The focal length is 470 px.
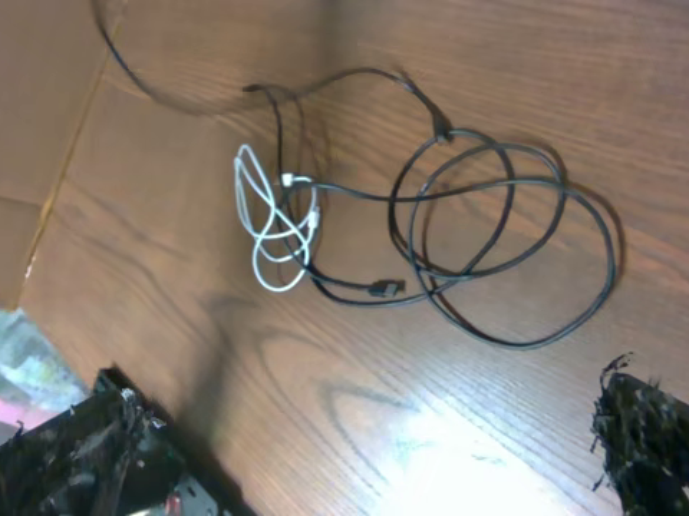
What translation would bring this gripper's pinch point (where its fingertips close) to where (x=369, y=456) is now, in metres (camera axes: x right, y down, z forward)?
(0.022, 0.153, 0.344)

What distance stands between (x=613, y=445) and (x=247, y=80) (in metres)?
0.62

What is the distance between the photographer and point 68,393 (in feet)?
3.51

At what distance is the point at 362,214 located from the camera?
1.586 feet

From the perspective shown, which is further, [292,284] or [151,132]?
[151,132]

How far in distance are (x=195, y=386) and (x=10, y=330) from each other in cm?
57.9

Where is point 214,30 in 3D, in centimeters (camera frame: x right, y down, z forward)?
(-18.8, -33.0, 67.3)

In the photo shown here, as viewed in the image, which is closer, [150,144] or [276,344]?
[276,344]

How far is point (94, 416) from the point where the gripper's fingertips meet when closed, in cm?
4.8

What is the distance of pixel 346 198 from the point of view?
1.632ft

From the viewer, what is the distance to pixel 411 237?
43.7cm

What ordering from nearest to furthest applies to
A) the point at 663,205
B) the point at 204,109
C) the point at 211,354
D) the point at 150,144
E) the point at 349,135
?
the point at 663,205, the point at 349,135, the point at 211,354, the point at 204,109, the point at 150,144

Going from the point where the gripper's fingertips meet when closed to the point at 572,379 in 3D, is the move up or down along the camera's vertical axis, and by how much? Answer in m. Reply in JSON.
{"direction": "down", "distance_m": 0.059}

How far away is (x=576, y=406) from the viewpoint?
349mm

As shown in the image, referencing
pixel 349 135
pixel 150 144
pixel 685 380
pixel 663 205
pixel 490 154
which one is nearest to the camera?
pixel 685 380

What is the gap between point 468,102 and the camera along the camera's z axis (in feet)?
1.43

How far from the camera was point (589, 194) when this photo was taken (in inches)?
14.36

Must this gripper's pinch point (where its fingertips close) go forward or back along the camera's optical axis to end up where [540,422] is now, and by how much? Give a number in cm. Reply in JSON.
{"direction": "forward", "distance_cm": 26.6}

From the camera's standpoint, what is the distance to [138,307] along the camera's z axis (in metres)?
0.68

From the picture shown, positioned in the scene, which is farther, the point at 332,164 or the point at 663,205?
the point at 332,164

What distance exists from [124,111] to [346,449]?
0.66 m

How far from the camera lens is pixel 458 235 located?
1.381 feet

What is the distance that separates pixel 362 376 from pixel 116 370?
0.42 m

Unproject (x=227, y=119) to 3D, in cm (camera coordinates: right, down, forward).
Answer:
(-15.7, -18.6, 62.7)

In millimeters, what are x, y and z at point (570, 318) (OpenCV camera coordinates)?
(177, 48, 360)

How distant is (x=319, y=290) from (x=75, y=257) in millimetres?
527

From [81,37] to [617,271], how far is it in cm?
90.4
